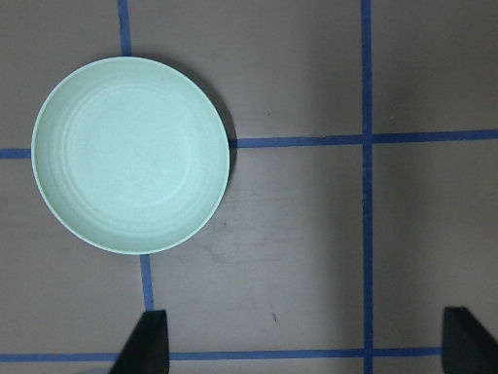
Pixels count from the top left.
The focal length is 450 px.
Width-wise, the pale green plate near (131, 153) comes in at 20.0 centimeters.
